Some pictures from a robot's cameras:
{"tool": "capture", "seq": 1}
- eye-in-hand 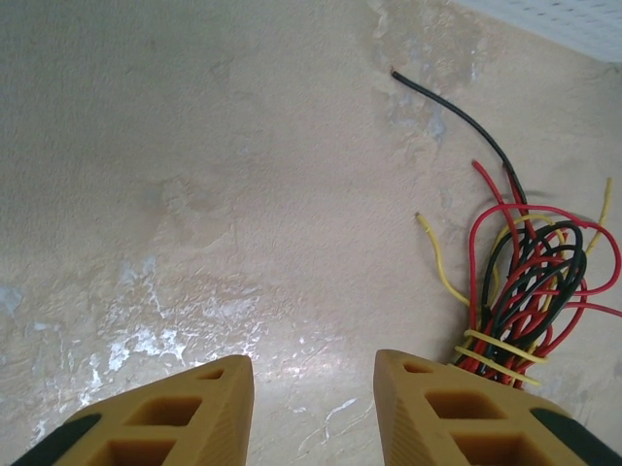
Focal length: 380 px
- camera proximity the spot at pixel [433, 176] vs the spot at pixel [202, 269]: the spot at pixel [202, 269]
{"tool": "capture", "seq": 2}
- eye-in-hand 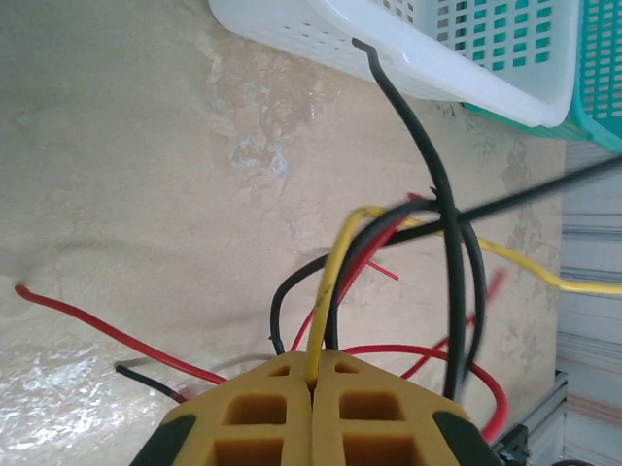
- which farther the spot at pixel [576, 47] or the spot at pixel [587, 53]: the spot at pixel [587, 53]
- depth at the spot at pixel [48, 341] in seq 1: 144 millimeters
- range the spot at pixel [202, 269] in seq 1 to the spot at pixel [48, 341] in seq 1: 64 millimeters
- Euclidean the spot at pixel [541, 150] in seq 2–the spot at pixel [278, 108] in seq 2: 461 millimeters
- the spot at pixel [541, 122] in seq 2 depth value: 233 millimeters
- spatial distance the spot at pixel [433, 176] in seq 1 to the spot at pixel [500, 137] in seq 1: 62 millimeters
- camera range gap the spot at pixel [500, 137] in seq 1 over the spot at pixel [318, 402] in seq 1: 41 millimeters
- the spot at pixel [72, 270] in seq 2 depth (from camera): 160 millimeters
